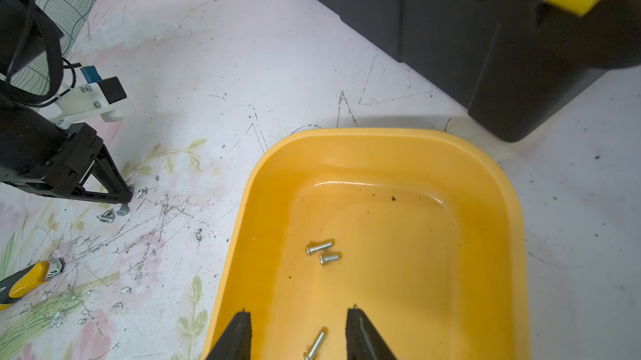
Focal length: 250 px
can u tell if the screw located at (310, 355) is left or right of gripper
Right.
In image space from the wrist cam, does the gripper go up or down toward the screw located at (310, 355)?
Down.
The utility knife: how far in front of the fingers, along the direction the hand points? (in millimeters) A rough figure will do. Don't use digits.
One hundred seventy-eight millimetres.
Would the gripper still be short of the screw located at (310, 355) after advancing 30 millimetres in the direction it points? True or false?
True.
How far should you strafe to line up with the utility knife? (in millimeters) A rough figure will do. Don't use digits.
Three hundred sixty-one millimetres left.
